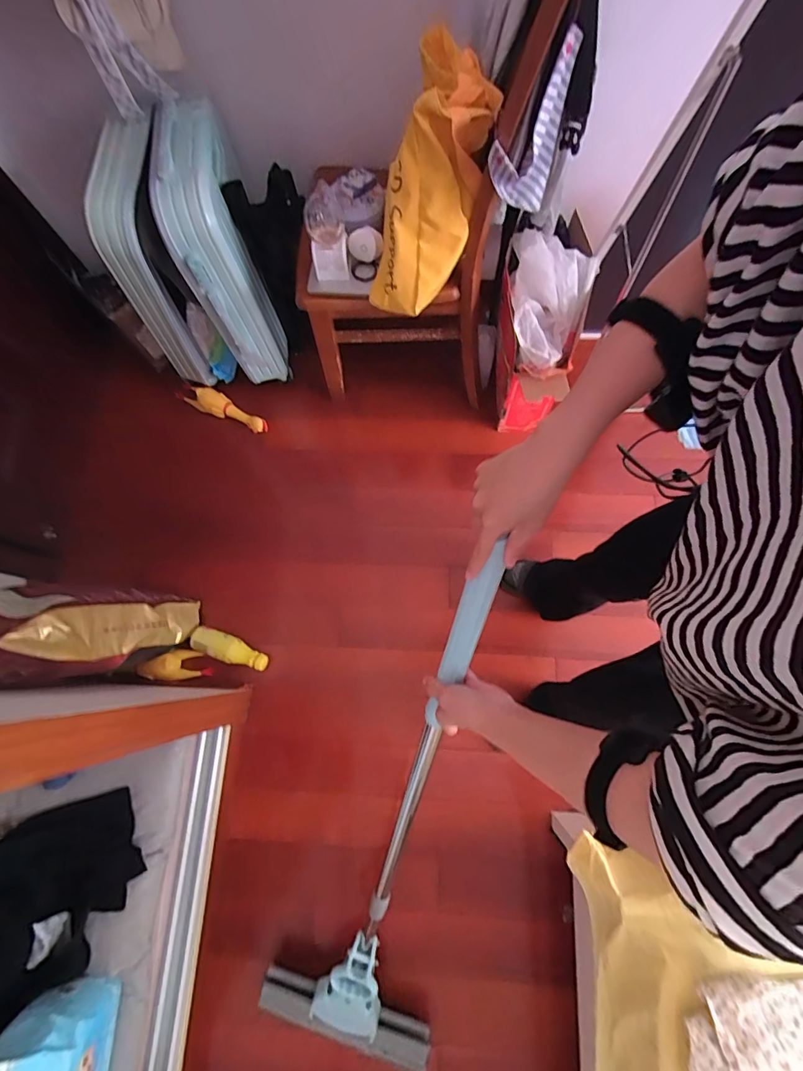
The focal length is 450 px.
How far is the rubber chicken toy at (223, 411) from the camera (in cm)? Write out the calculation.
Edge pixels: (179, 390), (267, 424)
Actual size ≈ 31.3 cm
Size in pixels = √((267 - 179)² + (424 - 390)²) = 94 px
Depth = focal length × actual size / size in pixels = 450 × 31.3 / 94 = 149.8 cm
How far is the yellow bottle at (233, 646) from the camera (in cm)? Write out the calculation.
Edge pixels: (191, 634), (269, 663)
Actual size ≈ 23.1 cm
Size in pixels = √((269 - 191)² + (663 - 634)²) = 83 px
Depth = focal length × actual size / size in pixels = 450 × 23.1 / 83 = 125.2 cm
